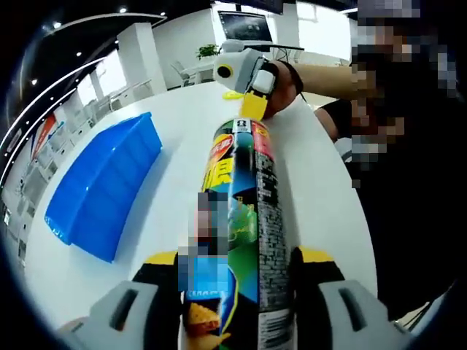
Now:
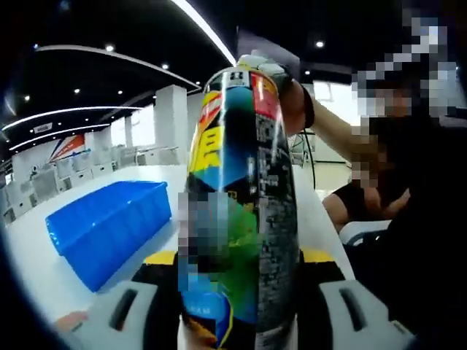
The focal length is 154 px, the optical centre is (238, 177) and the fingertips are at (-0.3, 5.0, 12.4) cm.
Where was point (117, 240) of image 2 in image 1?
[115, 195]
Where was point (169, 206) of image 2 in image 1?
[158, 137]
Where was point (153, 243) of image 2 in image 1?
[149, 180]
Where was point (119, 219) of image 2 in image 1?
[110, 171]
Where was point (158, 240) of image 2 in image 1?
[153, 177]
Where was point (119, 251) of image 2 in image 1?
[119, 205]
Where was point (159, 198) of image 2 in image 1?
[145, 131]
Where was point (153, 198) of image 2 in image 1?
[139, 133]
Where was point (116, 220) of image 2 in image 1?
[107, 174]
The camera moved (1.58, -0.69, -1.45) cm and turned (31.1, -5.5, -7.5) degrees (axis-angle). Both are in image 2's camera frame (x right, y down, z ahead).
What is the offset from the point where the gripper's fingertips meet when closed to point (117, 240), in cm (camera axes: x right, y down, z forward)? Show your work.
In image 1: (115, 195)
Lens distortion: too large to triangulate
Estimated depth ≈ 14.1 cm
Right of the camera ≈ -15.7 cm
Down from the camera ≈ 8.2 cm
Offset = (right, down, depth) − fingertips = (-15.7, 8.2, 14.1) − (-0.3, 5.0, 12.4) = (-15.4, 3.2, 1.7) cm
Between the fingers? no
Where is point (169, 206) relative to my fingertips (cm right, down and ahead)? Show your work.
In image 1: (158, 137)
Lens distortion: too large to triangulate
Estimated depth ≈ 27.2 cm
Right of the camera ≈ -13.2 cm
Down from the camera ≈ 5.6 cm
Offset = (right, down, depth) − fingertips = (-13.2, 5.6, 27.2) − (-0.3, 5.0, 12.4) = (-12.9, 0.6, 14.8) cm
Between the fingers? no
